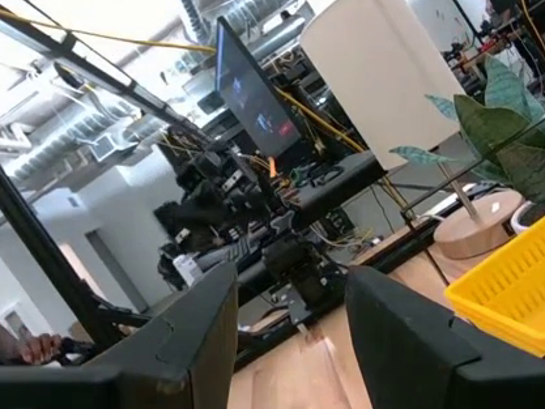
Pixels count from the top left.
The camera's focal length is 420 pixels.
> Find the depth of pixel (41, 191). Report lengths in cm. No need to be exact.
451 centimetres
> Which of pixel (17, 144) and pixel (369, 254) is at the greater distance from the camera?
Pixel (17, 144)
> Guess how far pixel (497, 89) is from the lens. Report lengths in cm. No need to be exact.
49 centimetres
> Which one is closer to the lens, pixel (93, 186) or pixel (284, 400), in this image?
Pixel (284, 400)
> What depth would a depth sensor at the camera report for pixel (411, 376) in cm? No need to be exact.
7 centimetres
